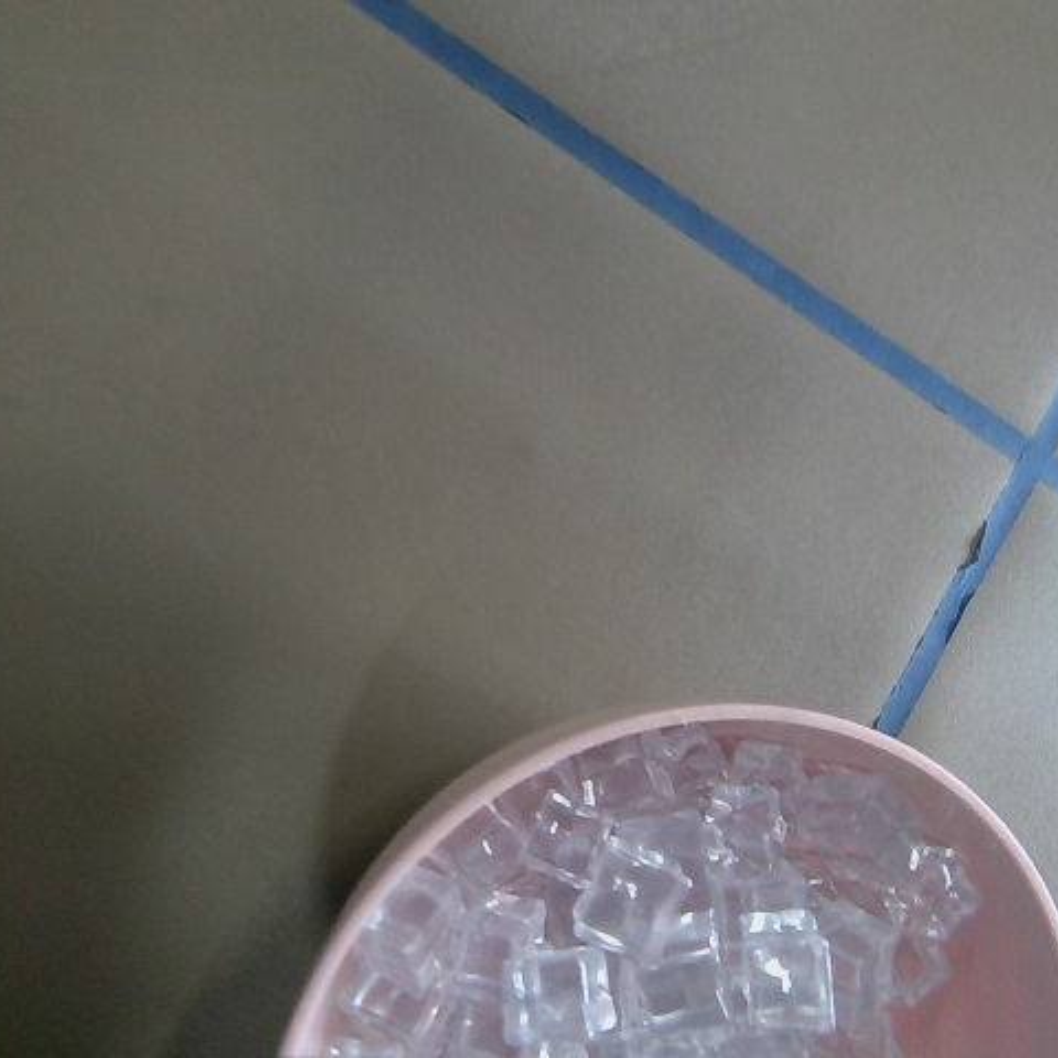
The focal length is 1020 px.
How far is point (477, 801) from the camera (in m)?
0.22
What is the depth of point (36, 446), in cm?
28.9
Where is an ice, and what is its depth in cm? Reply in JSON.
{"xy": [560, 990], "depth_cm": 25.7}
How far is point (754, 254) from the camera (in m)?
0.33
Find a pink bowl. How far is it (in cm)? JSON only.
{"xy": [1010, 1001], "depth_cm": 27.4}
